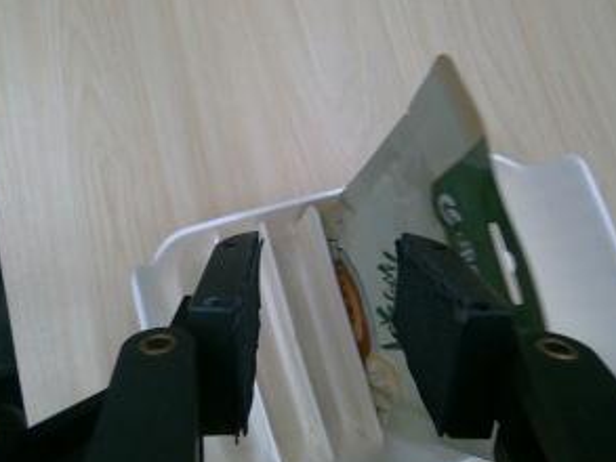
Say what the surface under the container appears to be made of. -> It appears to be made of light-coloured wood or a wood-look laminate.
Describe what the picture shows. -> A dark two-fingered gripper is positioned over a white divided container holding a printed packet, on a pale wood-grain surface.
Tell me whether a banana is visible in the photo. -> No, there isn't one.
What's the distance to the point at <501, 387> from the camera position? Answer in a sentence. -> Looking through the camera, the point at <501, 387> is about 74 millimeters away.
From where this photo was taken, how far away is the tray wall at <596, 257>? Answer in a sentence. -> From the lens, the tray wall at <596, 257> is about 252 millimeters away.
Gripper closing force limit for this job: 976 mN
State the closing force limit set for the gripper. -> 976 mN
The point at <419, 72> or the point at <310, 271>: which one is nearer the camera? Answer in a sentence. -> Between the point at <310, 271> and the point at <419, 72>, the nearer to the camera turns out to be the point at <310, 271>.
